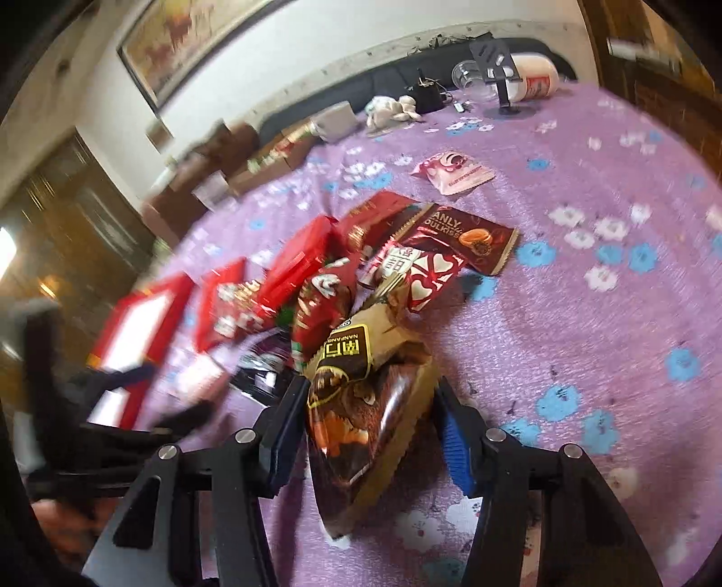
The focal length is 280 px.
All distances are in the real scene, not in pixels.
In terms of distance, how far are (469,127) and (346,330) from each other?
36.8 centimetres

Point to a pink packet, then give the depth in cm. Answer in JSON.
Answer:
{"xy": [451, 174], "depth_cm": 22.1}

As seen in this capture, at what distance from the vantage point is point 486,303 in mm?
154

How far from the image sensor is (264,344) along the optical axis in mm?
197

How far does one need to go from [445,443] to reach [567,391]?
0.072 meters

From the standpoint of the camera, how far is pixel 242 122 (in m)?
1.540

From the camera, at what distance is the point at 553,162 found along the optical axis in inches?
7.92

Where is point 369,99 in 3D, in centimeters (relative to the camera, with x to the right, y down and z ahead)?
(0.9, -109.7, 113.2)

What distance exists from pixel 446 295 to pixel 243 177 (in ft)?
2.005

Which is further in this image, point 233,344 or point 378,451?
point 233,344

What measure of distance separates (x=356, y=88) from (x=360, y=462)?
1608 millimetres

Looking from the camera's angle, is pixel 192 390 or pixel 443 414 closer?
pixel 443 414

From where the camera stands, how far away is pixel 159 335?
0.876 feet

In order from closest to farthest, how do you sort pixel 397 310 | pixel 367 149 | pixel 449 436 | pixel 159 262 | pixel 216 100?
pixel 449 436
pixel 397 310
pixel 367 149
pixel 216 100
pixel 159 262

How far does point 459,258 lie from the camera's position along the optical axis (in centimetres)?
16.5

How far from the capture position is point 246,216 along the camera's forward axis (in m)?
0.431

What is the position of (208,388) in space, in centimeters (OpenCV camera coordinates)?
(-14.1, 6.8, 21.1)

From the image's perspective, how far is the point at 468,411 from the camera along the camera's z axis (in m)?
0.086
